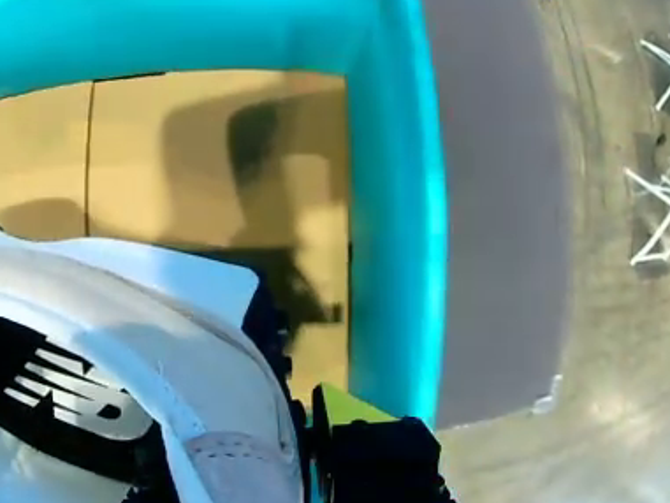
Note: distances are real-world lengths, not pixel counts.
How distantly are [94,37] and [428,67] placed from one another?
0.214 metres

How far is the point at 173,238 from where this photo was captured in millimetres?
260

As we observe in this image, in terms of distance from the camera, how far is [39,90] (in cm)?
22.9

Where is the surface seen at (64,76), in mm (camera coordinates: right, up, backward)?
(-218, 145, -220)

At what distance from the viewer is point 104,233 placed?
0.815 feet

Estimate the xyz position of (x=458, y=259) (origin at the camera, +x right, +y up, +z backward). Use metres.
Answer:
(0.107, -0.007, -0.310)

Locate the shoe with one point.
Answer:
(29, 393)

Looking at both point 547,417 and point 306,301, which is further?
point 547,417

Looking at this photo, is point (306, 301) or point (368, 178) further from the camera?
point (306, 301)

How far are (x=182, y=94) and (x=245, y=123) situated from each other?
58 mm

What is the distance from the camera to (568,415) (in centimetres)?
130.7

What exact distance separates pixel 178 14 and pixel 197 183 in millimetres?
126

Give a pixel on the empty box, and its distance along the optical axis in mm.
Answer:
(408, 164), 168 mm

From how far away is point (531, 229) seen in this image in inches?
12.74

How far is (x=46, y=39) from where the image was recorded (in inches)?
6.47

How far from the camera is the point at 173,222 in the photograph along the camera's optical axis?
0.259 meters

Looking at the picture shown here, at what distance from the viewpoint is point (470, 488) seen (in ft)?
4.045

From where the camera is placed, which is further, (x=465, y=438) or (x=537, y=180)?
(x=465, y=438)

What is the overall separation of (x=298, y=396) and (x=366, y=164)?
0.183 m
